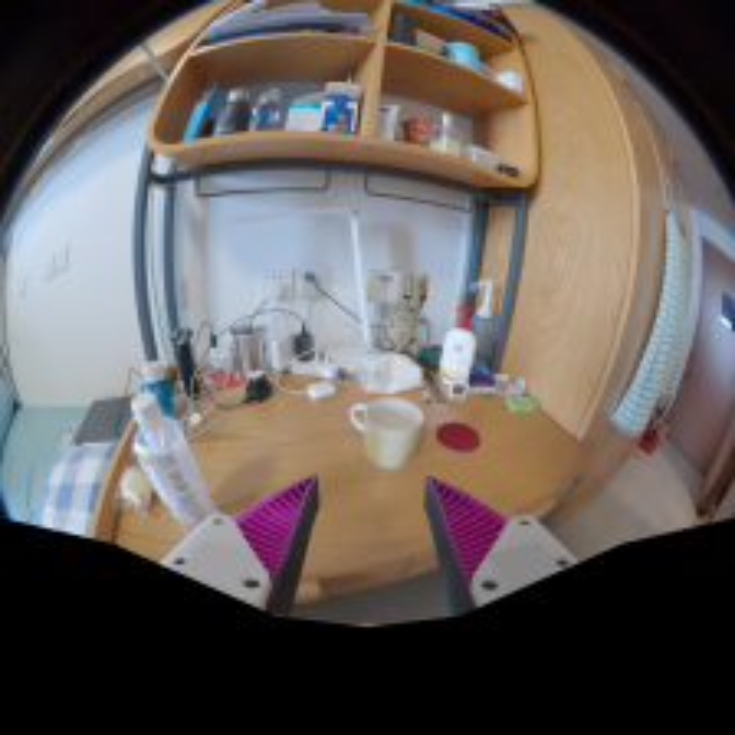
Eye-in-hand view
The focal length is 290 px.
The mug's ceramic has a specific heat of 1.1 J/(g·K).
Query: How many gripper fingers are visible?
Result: There are two gripper fingers.
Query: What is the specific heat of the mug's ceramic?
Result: The mug's ceramic has a specific heat of 1.1 J/(g·K).
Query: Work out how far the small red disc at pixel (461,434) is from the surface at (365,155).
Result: approximately 58.2 cm
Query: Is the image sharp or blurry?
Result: Blurry
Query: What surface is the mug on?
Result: A wooden desk
